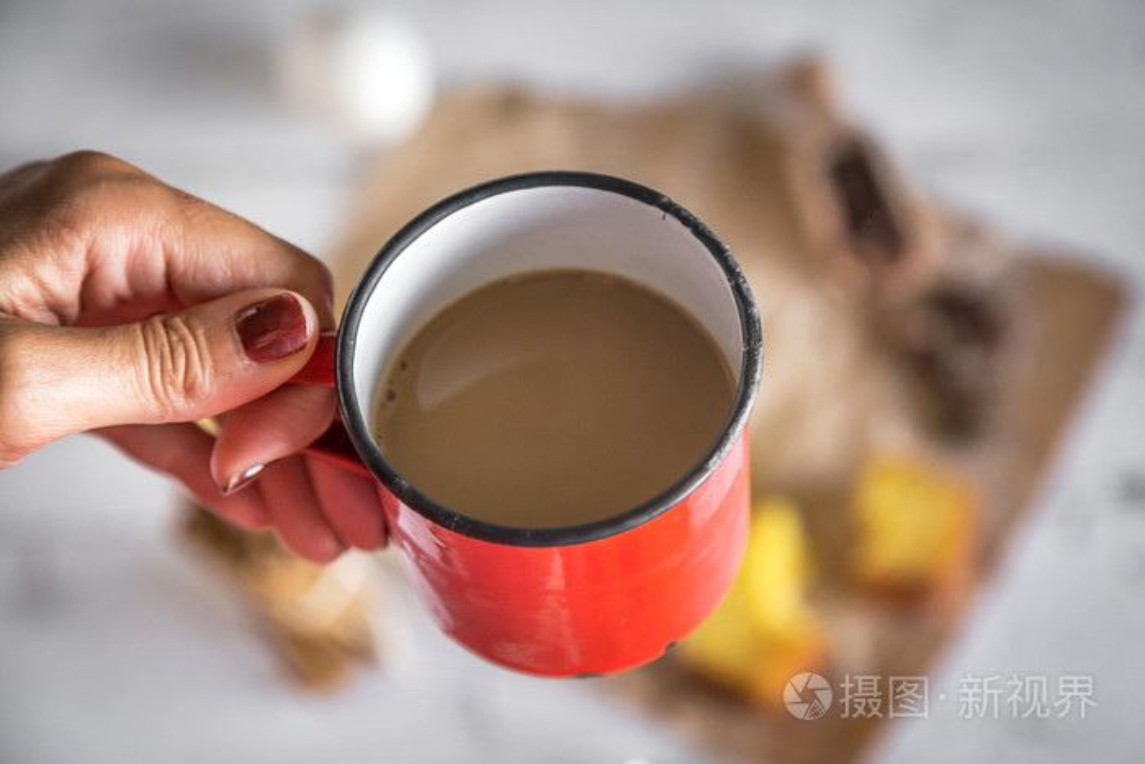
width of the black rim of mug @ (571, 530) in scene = 80 millimeters
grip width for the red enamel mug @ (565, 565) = 89 millimeters
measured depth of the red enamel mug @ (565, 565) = 312 millimeters
